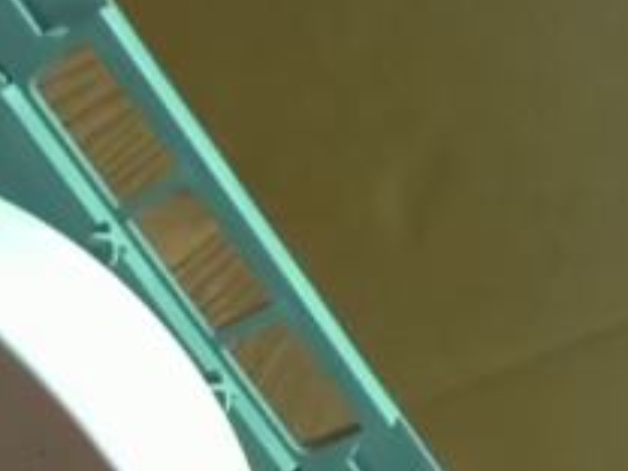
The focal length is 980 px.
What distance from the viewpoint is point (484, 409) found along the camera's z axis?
1.652 feet

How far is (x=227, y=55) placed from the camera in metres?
0.465

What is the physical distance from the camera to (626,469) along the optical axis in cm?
49.5

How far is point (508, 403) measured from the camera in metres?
0.498

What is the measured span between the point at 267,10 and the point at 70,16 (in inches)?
6.64

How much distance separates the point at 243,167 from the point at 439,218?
0.098m

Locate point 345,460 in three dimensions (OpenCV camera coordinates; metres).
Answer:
(0.011, 0.077, 0.329)

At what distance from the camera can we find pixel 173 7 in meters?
0.463

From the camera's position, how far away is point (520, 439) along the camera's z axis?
505 mm

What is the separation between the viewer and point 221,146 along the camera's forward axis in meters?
0.483

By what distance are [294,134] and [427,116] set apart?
64mm

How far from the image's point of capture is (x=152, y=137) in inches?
11.86

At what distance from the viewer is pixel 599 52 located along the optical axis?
16.56 inches

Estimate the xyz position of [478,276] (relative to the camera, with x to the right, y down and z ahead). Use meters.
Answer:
(0.079, 0.021, 0.476)

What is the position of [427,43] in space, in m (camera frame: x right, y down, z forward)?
(0.049, -0.082, 0.439)
